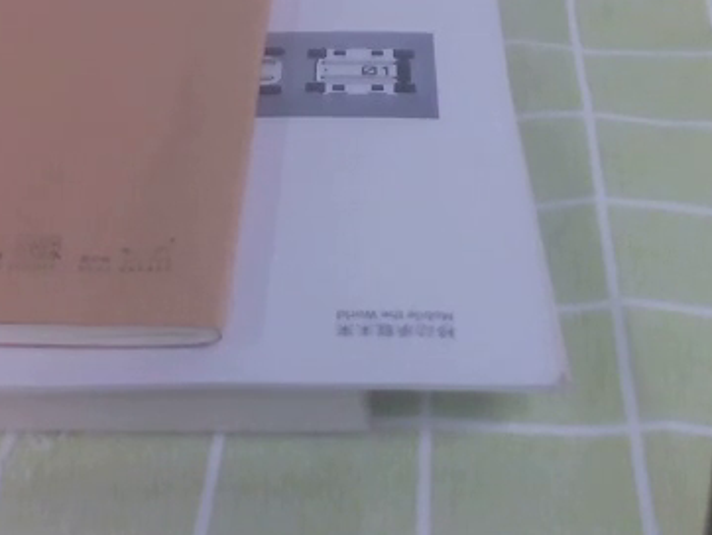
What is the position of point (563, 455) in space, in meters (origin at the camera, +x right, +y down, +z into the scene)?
(0.047, 0.042, 0.268)

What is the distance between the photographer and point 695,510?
257 millimetres

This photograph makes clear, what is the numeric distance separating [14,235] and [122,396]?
0.166ft

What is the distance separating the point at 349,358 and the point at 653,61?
0.18 metres

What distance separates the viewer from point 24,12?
354mm

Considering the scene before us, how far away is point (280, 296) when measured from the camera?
0.28 m

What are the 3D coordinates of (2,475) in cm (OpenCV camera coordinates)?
(-7.9, 4.6, 26.5)

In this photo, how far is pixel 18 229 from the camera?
11.16 inches

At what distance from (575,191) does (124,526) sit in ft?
0.52

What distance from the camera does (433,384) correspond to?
0.26 metres

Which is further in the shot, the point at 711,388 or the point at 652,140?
the point at 652,140

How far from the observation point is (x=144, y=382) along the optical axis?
0.26 m

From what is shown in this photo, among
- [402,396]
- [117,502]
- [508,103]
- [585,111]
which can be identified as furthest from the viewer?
[585,111]

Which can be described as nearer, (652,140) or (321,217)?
(321,217)

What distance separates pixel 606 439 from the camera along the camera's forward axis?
0.890 ft

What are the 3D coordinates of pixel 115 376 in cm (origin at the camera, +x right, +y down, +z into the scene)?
(-5.2, 2.4, 25.9)

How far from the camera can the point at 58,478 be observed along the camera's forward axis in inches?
10.40

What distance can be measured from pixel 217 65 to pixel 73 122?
1.79 inches

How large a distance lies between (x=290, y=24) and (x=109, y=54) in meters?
0.06

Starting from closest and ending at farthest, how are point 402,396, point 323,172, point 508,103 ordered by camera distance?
point 402,396 < point 323,172 < point 508,103

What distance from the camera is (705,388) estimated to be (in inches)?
11.13

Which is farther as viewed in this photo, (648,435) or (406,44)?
(406,44)

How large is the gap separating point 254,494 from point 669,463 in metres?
0.09
